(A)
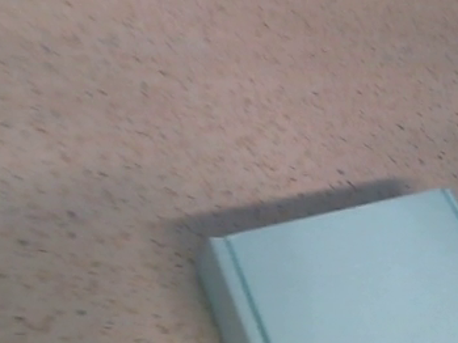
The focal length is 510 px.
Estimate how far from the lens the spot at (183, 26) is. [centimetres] 37.7
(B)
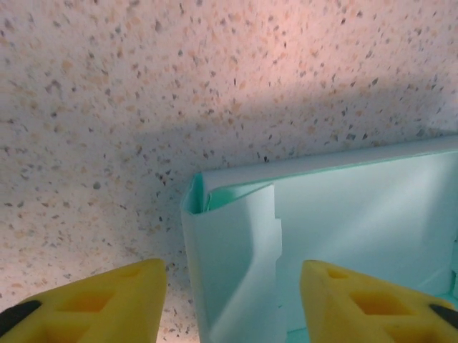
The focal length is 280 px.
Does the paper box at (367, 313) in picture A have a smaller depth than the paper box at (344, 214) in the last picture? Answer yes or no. no
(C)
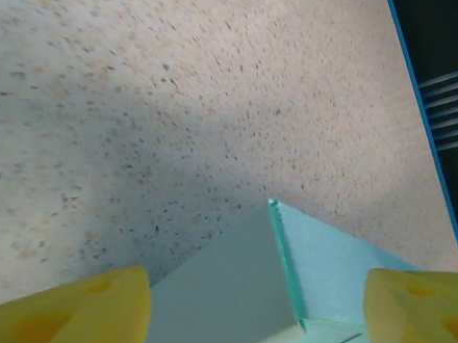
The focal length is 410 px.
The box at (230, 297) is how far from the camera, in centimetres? 12.5
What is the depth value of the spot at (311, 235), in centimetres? 13.4
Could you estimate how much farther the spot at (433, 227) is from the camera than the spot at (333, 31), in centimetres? 10.7
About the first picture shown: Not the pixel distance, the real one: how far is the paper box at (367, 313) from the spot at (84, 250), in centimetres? 14.2
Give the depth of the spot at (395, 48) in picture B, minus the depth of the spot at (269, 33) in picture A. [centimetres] -26.9
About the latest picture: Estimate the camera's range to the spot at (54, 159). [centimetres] 17.7
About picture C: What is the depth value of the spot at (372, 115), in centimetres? 45.8
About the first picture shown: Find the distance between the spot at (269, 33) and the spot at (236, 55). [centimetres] 4.3
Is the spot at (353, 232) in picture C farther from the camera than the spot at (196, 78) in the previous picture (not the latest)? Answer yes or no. yes
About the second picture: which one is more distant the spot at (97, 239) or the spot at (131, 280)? spot at (97, 239)
